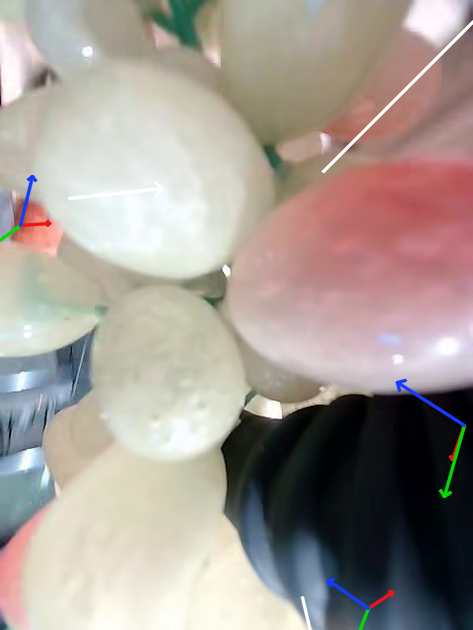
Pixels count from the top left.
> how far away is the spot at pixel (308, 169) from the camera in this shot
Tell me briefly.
Somewhere near 2.6 in.
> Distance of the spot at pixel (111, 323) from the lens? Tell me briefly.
The spot at pixel (111, 323) sits about 2.6 in away.
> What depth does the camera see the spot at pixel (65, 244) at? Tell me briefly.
It's 3.1 in away.
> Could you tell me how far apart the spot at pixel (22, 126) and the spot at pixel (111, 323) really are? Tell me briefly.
roughly 1.8 in
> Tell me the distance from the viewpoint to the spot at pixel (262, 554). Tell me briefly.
2.4 in, roughly.
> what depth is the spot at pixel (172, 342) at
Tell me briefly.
I'd estimate 2.4 in.
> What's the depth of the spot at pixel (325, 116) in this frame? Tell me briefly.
Depth: 2.6 in.
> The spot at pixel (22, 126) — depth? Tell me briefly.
2.6 in or so.
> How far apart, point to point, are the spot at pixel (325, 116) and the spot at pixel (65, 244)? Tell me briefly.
It's about 2.7 in.
